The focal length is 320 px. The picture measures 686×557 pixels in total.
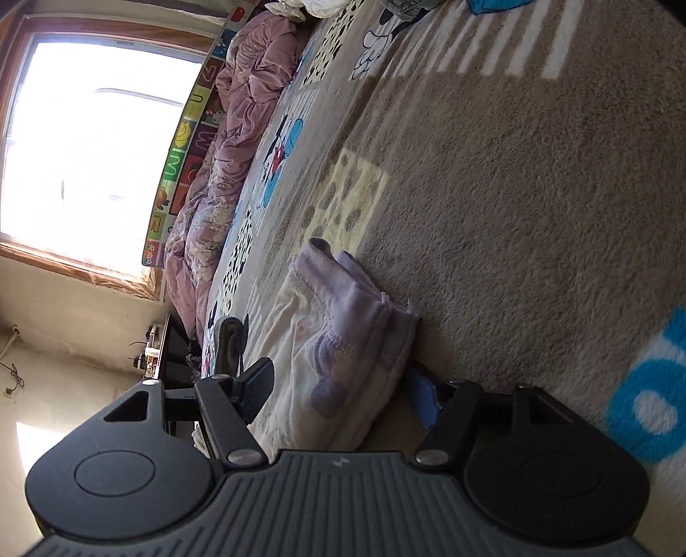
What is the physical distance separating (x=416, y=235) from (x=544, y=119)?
8.5 cm

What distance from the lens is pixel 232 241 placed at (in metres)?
0.984

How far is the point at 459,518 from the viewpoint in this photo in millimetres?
39

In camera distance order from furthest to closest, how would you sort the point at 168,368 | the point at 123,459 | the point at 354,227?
the point at 168,368 → the point at 354,227 → the point at 123,459

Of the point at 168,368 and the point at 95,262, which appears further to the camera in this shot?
the point at 168,368

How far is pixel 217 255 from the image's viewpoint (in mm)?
1298

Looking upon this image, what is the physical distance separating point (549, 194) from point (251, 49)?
1.375 metres

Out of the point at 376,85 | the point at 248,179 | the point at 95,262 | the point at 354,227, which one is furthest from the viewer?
the point at 95,262

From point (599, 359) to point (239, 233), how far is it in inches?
35.65

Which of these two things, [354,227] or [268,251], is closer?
[354,227]

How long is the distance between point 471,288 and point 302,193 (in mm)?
281

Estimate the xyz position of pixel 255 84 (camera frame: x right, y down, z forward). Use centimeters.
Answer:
(-33.2, -81.5, 105.2)

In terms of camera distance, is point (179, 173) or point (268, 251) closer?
point (268, 251)

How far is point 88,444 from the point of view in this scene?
47 millimetres

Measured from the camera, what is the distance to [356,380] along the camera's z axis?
11.4 centimetres

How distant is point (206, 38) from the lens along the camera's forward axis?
3.671 ft

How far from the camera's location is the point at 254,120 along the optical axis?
1082mm

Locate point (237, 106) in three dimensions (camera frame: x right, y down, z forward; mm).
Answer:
(-430, -781, 1152)

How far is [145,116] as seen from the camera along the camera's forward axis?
123.0 cm

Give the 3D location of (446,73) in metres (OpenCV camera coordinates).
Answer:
(0.067, -0.134, 0.156)

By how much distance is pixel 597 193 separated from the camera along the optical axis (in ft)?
0.236

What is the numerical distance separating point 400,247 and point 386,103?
0.138m

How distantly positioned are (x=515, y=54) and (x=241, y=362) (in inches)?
17.87
